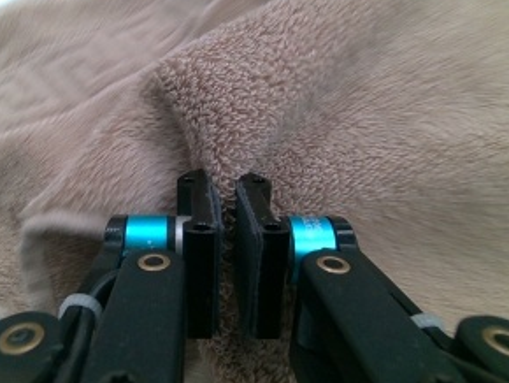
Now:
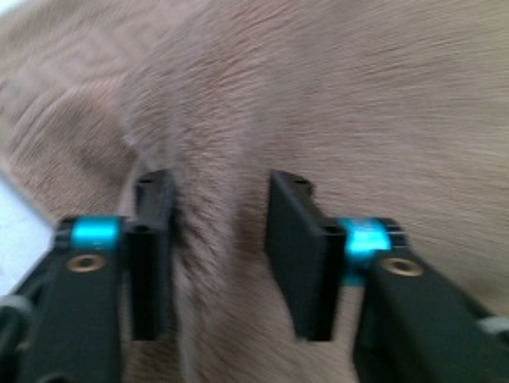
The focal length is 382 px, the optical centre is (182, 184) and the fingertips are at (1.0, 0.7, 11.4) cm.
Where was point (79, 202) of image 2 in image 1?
[8, 270]
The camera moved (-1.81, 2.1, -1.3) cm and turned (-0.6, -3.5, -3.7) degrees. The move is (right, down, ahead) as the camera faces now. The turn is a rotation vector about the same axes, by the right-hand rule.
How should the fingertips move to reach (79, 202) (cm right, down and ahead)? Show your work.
In image 1: (8, 270)
Lens distortion: small
Corrected for the turn = (8, 270) rotated by (0.6, 3.5, 3.7) degrees = (31, 253)
Disparity in y = 253 - 202 = 51 px
Pixels from centre = 253 - 184 = 69 px
Depth = (focal length * move down - pixels from centre * move ahead) / disparity = (382 * 2.1 - 69 * (-1.3)) / 51 = (802.2 - (-89.7)) / 51 = 891.9 / 51 = 17.5 cm
Right of the camera = (x - centre x) * depth / focal length = (79 - 182) * 17.5 / 382 = -4.7 cm
Down from the camera = (y - centre y) * depth / focal length = (202 - 184) * 17.5 / 382 = 0.8 cm
Offset = (right, down, depth) - fingertips = (-4.7, 0.8, 17.5) - (1.0, 0.7, 11.4) = (-5.7, 0.1, 6.1) cm
Is that point where the fingertips would close? no
